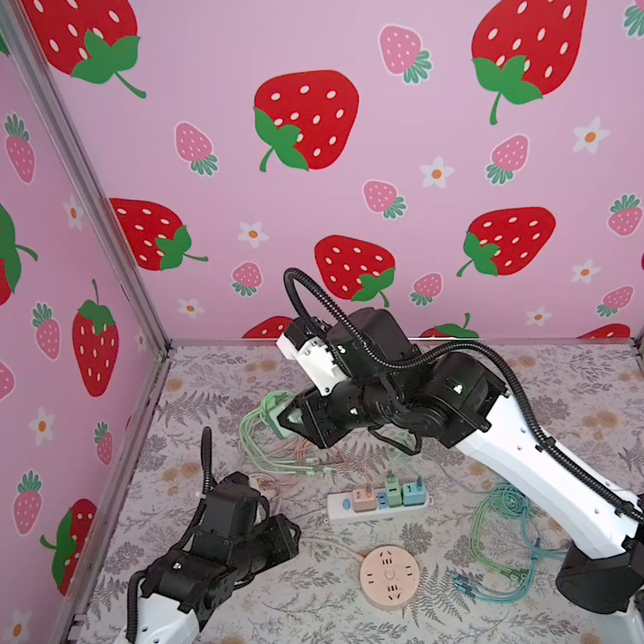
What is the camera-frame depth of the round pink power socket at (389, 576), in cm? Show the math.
Edge pixels: (359, 576), (419, 576)
Physical span ≈ 10.1 cm
Span in the image = 419 - 359 = 60 px
Focal length ≈ 510 px
Depth = focal length · physical span / span in the image = 510 · 10.1 / 60 = 85.8 cm
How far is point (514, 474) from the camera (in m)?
0.492
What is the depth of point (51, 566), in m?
0.864
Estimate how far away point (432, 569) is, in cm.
89.3
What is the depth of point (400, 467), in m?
1.032
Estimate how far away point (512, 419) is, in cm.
48.2
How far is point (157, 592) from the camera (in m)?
0.544
